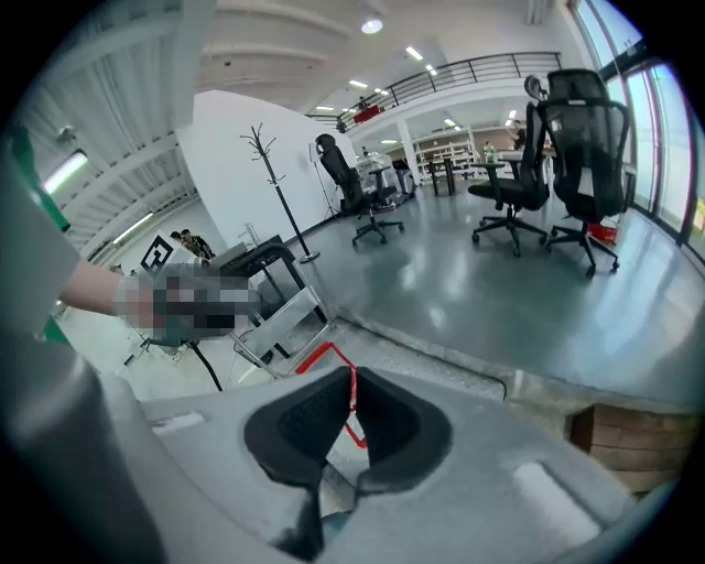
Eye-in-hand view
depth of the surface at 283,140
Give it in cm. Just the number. 255.7
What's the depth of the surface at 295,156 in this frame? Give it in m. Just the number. 2.823
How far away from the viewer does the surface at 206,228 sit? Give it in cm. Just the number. 307.8
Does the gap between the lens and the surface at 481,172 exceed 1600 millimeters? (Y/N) Y.
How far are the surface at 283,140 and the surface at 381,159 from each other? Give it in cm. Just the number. 199.5
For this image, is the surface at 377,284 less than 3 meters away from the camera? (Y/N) Y.
